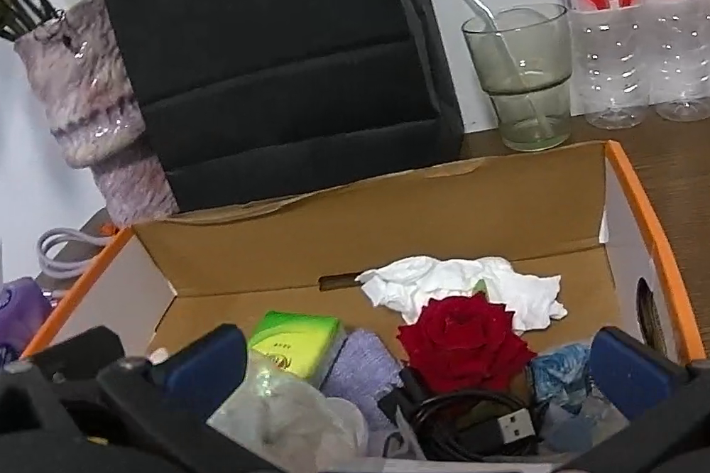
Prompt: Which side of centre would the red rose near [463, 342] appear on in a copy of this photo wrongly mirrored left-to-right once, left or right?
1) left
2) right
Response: 1

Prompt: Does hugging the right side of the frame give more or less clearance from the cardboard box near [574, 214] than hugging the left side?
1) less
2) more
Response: 1

